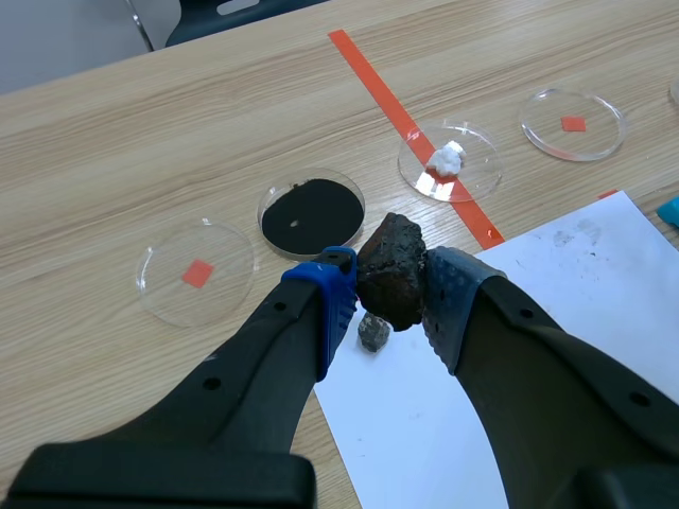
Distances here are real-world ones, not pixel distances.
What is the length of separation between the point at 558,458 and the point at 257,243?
284 millimetres

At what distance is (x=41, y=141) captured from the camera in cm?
40.1

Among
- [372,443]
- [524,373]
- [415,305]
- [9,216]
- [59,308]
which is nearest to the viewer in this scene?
[524,373]

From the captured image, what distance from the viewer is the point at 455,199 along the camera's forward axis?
13.75 inches

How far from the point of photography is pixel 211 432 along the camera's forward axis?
0.208ft

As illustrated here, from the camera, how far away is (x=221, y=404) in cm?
6.9

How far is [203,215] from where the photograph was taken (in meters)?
0.351

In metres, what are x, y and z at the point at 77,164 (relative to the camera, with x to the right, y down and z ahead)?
(-0.247, -0.091, 0.385)

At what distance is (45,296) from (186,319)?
0.382ft

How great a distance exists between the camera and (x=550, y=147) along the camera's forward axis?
37.5 cm

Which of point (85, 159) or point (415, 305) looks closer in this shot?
point (415, 305)

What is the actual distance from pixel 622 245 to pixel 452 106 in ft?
0.647

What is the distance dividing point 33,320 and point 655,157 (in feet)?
1.733

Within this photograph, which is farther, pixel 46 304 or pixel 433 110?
pixel 433 110

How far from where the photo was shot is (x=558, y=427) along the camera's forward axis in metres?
0.078

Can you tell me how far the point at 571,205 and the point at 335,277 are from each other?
0.989 feet

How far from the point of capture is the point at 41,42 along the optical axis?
2.788ft

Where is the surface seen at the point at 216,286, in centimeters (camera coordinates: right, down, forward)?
(-9.6, 1.9, 31.7)

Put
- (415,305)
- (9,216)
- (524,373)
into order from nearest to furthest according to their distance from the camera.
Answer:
(524,373), (415,305), (9,216)

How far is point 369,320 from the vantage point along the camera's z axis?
0.280m

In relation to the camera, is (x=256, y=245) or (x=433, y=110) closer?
(x=256, y=245)

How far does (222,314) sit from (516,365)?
0.819 feet

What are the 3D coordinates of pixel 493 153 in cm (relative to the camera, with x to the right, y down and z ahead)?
(13.6, -9.8, 37.4)
